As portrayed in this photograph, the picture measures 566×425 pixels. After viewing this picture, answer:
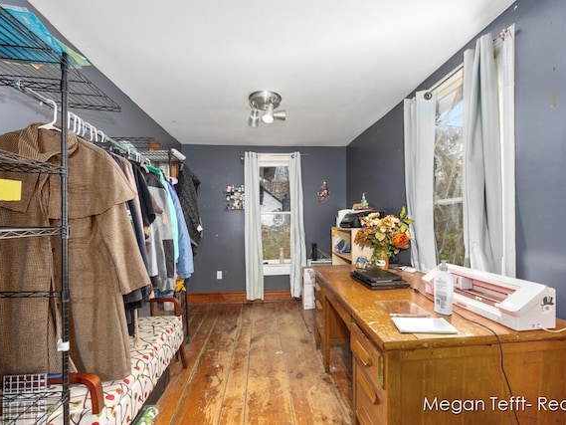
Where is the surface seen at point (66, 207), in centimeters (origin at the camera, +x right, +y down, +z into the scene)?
(-81, -2, 104)

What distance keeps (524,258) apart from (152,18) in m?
2.27

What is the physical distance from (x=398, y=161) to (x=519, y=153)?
1.23 m

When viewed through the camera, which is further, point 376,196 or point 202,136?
point 202,136

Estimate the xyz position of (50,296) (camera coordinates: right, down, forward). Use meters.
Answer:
(-0.88, 0.32, 1.05)

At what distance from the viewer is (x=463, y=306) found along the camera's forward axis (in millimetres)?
1272

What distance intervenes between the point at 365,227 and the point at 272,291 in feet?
7.57

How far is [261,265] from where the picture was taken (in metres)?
3.88

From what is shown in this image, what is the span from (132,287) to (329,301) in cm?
137

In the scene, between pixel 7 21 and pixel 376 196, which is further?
pixel 376 196

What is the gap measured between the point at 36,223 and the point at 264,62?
61.3 inches

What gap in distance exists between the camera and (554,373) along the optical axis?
39.5 inches

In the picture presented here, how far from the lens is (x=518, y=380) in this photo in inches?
39.0

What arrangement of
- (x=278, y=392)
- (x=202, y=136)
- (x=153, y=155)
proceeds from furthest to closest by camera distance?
(x=202, y=136) → (x=153, y=155) → (x=278, y=392)

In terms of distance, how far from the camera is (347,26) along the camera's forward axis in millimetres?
1510

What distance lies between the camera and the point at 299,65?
188cm

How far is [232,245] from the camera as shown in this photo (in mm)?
3973

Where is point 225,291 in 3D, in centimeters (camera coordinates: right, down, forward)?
(-83, 114, 394)

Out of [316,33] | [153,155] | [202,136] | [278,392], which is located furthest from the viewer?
[202,136]

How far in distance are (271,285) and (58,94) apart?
321cm

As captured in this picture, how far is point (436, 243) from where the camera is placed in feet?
6.66

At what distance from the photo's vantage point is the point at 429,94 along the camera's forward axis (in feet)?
6.49
